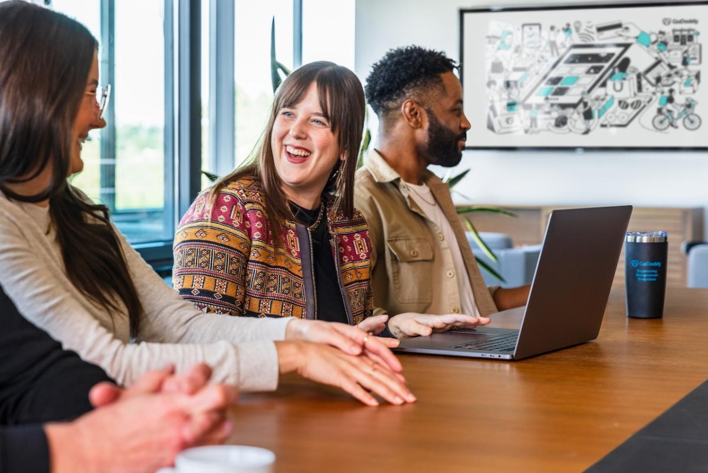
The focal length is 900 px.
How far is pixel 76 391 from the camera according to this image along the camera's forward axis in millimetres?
1053

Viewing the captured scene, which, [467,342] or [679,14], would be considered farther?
[679,14]

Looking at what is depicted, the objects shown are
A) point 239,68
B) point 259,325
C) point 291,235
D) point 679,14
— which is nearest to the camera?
point 259,325

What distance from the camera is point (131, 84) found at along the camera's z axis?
4.28 m

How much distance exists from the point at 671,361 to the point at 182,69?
3638 mm

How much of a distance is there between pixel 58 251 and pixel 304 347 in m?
0.40

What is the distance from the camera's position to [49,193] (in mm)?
1277

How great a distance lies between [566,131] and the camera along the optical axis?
671 centimetres

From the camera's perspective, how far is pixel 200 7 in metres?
4.73

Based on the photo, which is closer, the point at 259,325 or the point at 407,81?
the point at 259,325

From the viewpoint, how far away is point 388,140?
2.94m

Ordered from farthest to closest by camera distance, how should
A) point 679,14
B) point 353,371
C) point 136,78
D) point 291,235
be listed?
point 679,14, point 136,78, point 291,235, point 353,371

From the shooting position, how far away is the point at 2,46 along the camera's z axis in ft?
3.95

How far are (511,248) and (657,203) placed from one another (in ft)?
6.95

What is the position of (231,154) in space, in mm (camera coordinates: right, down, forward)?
(-718, -481, 5270)

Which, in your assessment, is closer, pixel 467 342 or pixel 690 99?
pixel 467 342

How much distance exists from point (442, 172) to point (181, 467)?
6363mm

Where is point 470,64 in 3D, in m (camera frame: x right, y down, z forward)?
(0.90, -1.33, 6.93)

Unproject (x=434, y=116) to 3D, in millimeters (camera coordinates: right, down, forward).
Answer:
(268, -401, 2990)

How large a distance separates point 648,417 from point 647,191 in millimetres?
5796

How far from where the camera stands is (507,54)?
6844mm

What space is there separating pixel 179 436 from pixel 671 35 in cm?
642

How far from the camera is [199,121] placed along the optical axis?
4762mm
